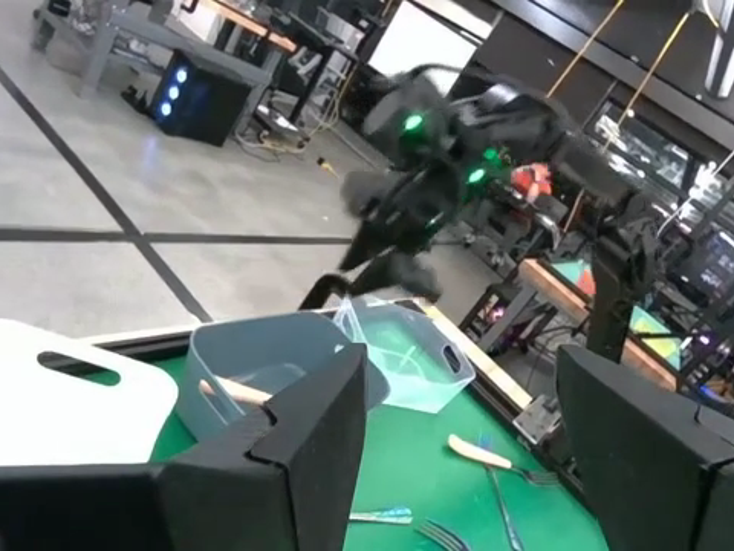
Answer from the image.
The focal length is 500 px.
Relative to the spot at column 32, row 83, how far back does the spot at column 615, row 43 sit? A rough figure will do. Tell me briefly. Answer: 1.6 meters.
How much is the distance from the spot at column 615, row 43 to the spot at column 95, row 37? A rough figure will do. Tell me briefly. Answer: Approximately 4.2 meters.
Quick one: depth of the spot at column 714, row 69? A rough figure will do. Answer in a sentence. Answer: It's 3.2 meters away.
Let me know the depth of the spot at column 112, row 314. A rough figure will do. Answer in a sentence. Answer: I'd say 1.8 meters.
